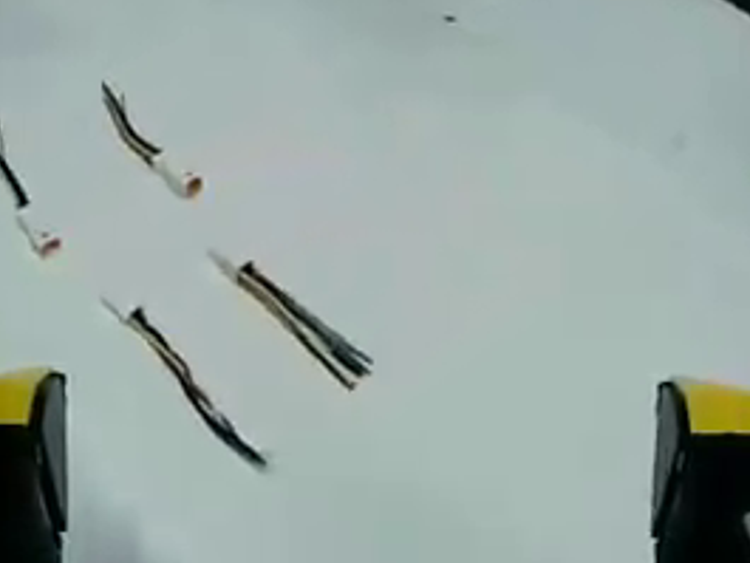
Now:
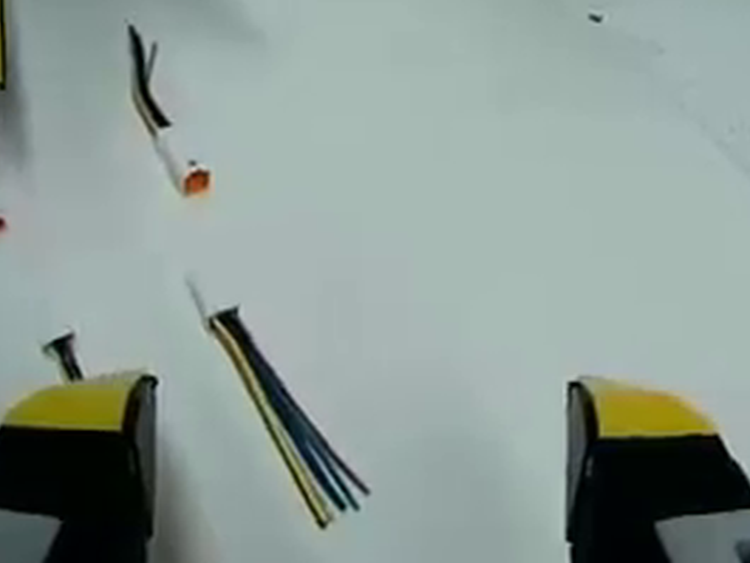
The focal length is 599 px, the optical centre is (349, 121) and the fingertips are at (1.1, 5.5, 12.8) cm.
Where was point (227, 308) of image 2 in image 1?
[244, 263]
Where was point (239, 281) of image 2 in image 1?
[253, 247]
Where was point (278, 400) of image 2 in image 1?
[300, 316]
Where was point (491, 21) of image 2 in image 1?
[375, 35]
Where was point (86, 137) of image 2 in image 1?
[95, 172]
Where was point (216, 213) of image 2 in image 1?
[219, 207]
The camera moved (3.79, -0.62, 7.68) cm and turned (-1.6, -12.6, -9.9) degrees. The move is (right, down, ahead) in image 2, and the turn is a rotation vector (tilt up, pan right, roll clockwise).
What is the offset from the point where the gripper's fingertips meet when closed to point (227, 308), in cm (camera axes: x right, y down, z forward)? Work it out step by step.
Same point in image 1: (244, 263)
Lens distortion: small
Without the rotation = (244, 263) rotated by (1.6, 12.6, 9.9) degrees = (356, 235)
Shift in x = 356 − 227 = 129 px
Pixels from centre = 356 − 349 = 7 px
Depth = (focal length × move right − pixels from centre × move ahead) / shift = (599 × 3.79 − 7 × 7.68) / 129 = (2270.21 − 53.76) / 129 = 2216.45 / 129 = 17.2 cm
Right of the camera ≈ -3.7 cm
Down from the camera ≈ 5.6 cm
Offset = (right, down, depth) − fingertips = (-3.7, 5.6, 17.2) − (1.1, 5.5, 12.8) = (-4.8, 0.1, 4.4) cm
Would closing now pinch that exact spot? no
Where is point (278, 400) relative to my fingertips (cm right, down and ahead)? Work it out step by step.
Same point in image 1: (300, 316)
Lens distortion: significant, but it mostly cancels in the depth
Without the rotation = (300, 316) rotated by (1.6, 12.6, 9.9) degrees = (400, 298)
Shift in x = 400 − 278 = 122 px
Pixels from centre = 400 − 349 = 51 px
Depth = (focal length × move right − pixels from centre × move ahead) / shift = (599 × 3.79 − 51 × 7.68) / 122 = (2270.21 − 391.68) / 122 = 1878.53 / 122 = 15.4 cm
Right of the camera ≈ -2.0 cm
Down from the camera ≈ 7.8 cm
Offset = (right, down, depth) − fingertips = (-2.0, 7.8, 15.4) − (1.1, 5.5, 12.8) = (-3.1, 2.3, 2.6) cm
Would closing now pinch that exact spot? no
